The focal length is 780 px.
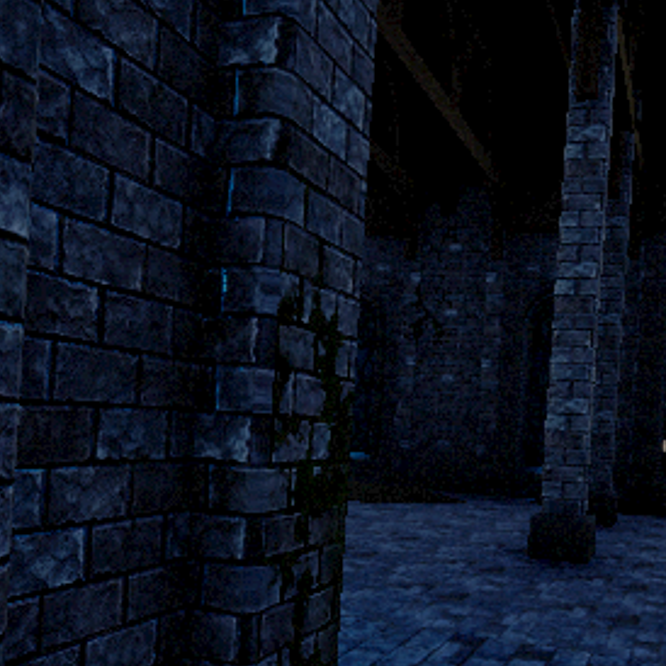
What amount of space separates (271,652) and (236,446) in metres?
0.83

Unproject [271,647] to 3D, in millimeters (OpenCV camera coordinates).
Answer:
(-234, 1239, 2963)

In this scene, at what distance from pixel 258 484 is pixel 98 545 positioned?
61cm

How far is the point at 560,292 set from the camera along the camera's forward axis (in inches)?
363

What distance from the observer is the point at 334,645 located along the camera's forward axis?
3478 mm

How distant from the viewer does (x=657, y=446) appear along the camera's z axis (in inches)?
607

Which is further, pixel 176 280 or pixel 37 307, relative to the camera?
pixel 176 280

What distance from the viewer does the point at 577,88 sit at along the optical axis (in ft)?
30.3

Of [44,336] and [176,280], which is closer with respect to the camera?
[44,336]

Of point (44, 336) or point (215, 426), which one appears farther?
point (215, 426)

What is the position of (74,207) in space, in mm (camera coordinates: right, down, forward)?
(-755, -354, 2506)

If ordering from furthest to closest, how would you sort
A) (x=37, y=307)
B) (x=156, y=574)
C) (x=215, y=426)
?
(x=215, y=426), (x=156, y=574), (x=37, y=307)

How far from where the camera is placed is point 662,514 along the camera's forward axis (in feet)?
46.9

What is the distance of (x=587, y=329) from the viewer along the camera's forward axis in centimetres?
903

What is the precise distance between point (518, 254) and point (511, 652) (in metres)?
13.2

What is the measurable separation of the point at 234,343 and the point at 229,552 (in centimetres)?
78

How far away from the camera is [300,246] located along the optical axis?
317 centimetres

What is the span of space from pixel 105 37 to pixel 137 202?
496 mm

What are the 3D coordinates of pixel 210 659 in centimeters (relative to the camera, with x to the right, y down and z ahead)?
(-45, 124, 288)

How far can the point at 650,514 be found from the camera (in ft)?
46.8

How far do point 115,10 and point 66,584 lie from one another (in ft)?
5.89

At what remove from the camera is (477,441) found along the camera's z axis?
17.1 meters

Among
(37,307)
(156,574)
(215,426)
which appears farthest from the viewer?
(215,426)
